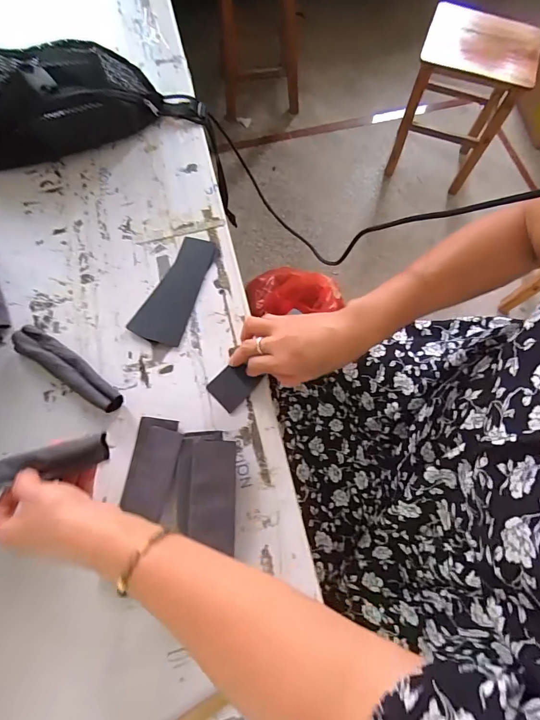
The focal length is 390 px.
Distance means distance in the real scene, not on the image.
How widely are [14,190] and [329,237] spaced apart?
1.014 meters

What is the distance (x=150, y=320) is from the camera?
1.631 feet

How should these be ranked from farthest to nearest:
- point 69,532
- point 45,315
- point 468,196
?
point 468,196, point 45,315, point 69,532

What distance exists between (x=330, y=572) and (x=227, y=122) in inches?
63.07

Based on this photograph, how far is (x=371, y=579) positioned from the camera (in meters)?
0.528

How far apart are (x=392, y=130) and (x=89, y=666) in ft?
5.916

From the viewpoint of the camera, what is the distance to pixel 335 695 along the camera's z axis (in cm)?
27.0

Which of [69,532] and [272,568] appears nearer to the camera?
[69,532]

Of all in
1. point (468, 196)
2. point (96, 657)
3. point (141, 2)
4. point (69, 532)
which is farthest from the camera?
point (468, 196)

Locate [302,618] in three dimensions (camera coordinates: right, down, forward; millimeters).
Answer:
(26, 188, 306)

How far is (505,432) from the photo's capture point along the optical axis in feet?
0.880

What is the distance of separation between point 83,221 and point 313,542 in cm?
61.3

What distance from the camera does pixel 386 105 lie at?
1.917 m

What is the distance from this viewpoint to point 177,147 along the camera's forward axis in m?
0.560

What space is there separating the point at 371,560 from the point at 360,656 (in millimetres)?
240

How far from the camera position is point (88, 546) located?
12.83 inches

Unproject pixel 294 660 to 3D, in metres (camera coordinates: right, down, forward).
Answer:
(0.019, 0.203, 0.287)

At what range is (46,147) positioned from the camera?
54.9 centimetres

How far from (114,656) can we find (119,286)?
396mm

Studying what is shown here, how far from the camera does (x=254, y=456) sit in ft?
1.493

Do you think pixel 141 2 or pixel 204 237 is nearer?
pixel 204 237

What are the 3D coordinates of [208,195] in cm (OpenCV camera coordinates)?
(-8.6, -24.0, 54.0)
